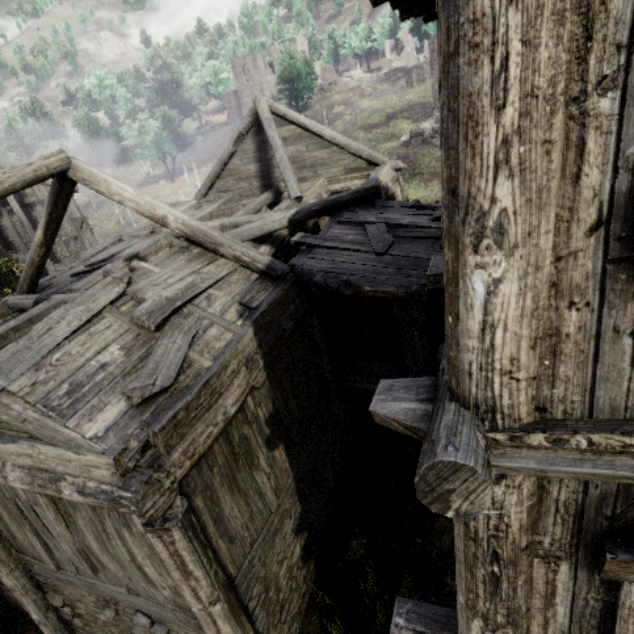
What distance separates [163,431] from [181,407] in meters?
0.40

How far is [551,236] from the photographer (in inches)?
60.8

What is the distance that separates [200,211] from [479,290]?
16108 millimetres

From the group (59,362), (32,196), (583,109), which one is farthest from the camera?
(32,196)

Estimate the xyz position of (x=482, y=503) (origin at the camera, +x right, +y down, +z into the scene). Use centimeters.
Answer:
(67, 76, 174)

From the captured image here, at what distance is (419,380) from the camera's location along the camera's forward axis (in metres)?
2.36

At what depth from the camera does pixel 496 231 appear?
1.51 m

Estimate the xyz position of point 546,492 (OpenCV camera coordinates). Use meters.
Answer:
(1.09, 0.84, 2.04)

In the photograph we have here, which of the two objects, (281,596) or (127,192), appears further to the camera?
(127,192)

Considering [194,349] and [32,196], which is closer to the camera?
[194,349]

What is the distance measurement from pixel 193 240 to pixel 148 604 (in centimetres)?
626

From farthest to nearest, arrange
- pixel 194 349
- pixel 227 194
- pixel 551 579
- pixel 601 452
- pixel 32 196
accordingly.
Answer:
pixel 32 196 > pixel 227 194 > pixel 194 349 > pixel 551 579 > pixel 601 452

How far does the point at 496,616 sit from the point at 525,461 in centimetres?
128

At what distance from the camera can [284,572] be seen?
7.40 metres

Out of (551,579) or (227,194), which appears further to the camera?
(227,194)

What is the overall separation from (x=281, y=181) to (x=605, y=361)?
54.7 feet

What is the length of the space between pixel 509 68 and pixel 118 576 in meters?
7.58

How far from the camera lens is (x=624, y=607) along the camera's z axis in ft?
6.87

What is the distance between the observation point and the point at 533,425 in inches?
72.1

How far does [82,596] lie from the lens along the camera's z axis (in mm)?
7238

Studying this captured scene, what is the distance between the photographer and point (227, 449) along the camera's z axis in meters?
6.20

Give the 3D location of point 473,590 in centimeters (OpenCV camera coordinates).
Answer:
(88, 156, 241)

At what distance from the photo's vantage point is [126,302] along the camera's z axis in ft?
21.8
